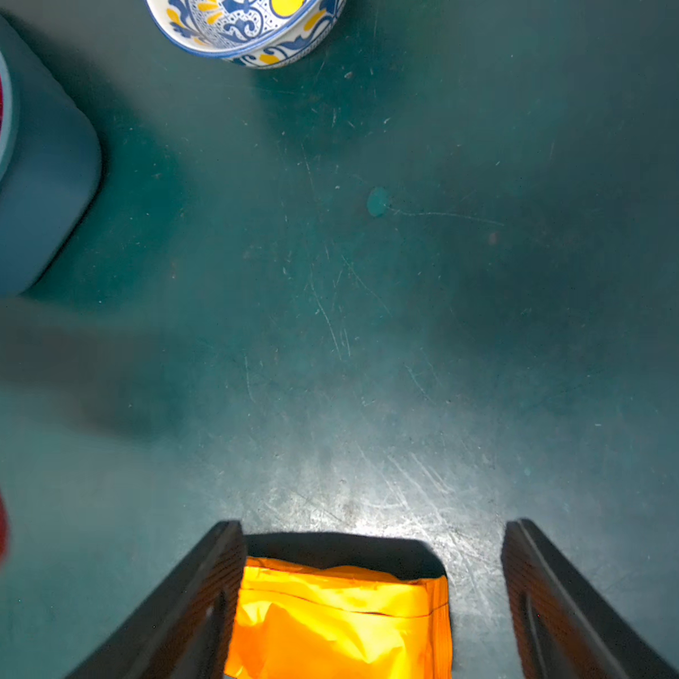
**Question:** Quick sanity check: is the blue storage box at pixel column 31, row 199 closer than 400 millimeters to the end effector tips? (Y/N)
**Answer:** Y

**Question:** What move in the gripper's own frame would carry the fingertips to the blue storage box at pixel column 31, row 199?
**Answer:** 204 millimeters left, 54 millimeters up, 181 millimeters forward

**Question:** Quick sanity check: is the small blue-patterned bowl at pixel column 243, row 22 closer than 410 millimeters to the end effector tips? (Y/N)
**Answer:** Y

